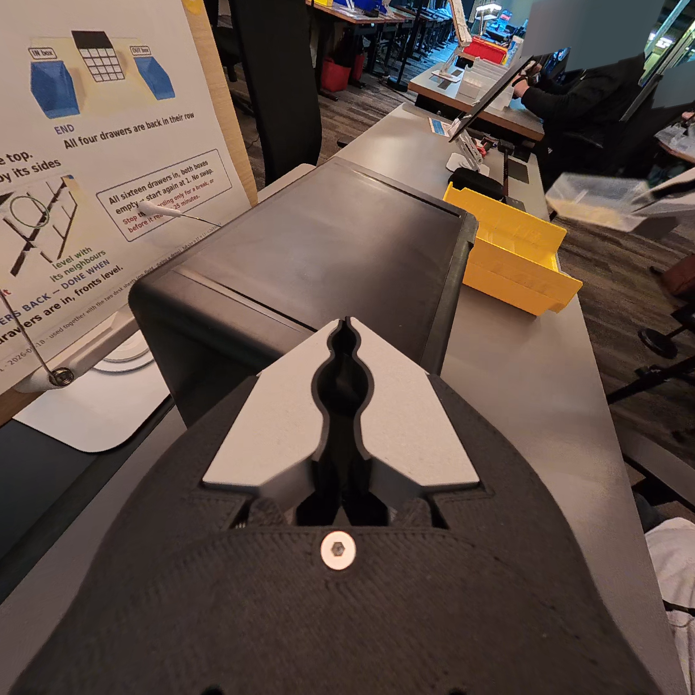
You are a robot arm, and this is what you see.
line length the grey table at (508, 376) to the bin at (515, 259): 0.215 metres
line length the spot at pixel (462, 139) to the cabinet at (319, 240): 1.177 metres
line length the spot at pixel (620, 623) to the spot at pixel (324, 138): 3.473 metres
line length the spot at pixel (679, 594) to the spot at pixel (474, 132): 1.795 metres
